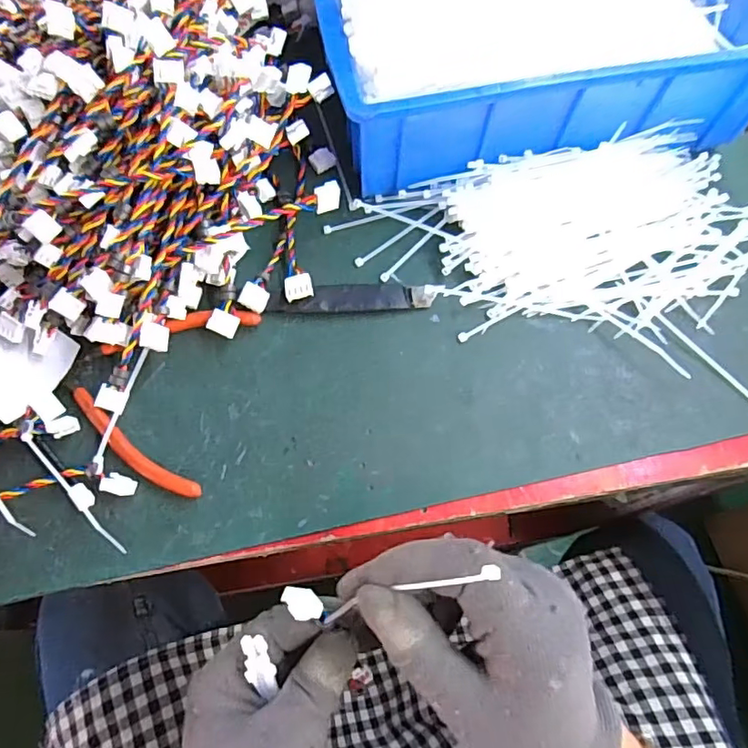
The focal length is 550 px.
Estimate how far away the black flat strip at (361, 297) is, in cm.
36.1
